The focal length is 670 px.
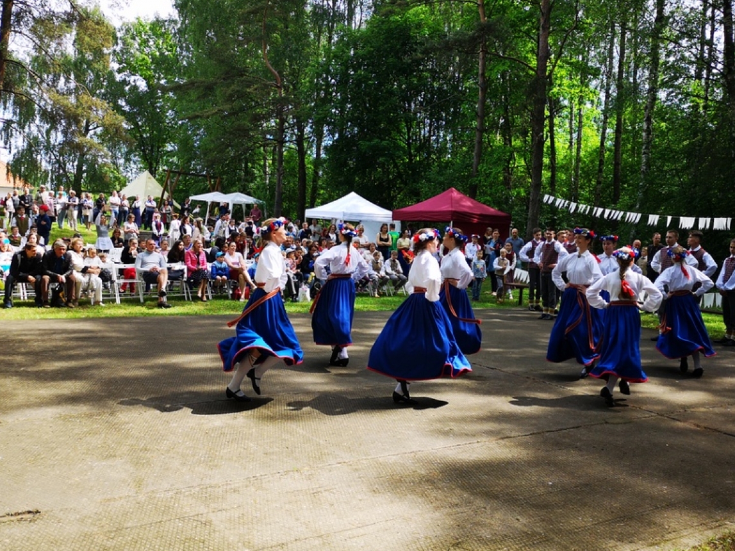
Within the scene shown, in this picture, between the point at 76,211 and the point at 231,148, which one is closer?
the point at 76,211

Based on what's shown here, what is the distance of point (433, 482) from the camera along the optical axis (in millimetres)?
4691

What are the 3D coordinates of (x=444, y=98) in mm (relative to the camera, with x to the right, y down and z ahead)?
(3711, -8494, 32275)

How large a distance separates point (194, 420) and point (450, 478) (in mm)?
2485

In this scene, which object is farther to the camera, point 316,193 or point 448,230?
point 316,193

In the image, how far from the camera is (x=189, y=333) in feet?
35.3

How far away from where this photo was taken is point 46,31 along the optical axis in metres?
17.2

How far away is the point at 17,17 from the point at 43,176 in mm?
6708

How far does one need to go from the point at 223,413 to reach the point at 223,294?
10485mm

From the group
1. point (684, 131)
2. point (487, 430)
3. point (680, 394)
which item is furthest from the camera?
point (684, 131)

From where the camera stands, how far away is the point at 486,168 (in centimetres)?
2876

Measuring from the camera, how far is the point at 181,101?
134ft

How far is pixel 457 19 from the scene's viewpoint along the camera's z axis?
110ft

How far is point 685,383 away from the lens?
27.5ft

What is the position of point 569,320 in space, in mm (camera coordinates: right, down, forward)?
(2693, 592, 8844)

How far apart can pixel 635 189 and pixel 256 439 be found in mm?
25070

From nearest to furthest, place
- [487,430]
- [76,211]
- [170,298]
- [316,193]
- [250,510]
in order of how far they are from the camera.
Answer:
[250,510]
[487,430]
[170,298]
[76,211]
[316,193]

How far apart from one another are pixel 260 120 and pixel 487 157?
12.0 metres

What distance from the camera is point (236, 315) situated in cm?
1326

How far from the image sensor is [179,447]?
17.4ft

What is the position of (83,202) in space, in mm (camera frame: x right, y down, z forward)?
(-11567, -2970, 28032)

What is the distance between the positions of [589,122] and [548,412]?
35641 mm
